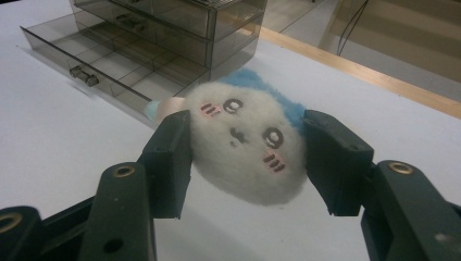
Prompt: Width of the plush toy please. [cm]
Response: 4.6 centimetres or so.

